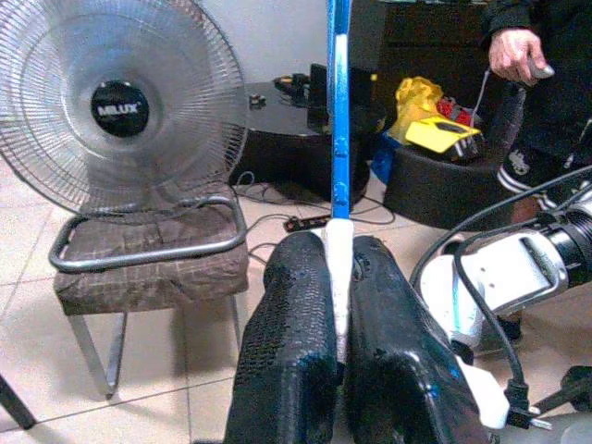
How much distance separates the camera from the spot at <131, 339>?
110.3 cm
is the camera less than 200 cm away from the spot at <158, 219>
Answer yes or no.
yes
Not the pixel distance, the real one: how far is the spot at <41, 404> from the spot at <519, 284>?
111.9 cm
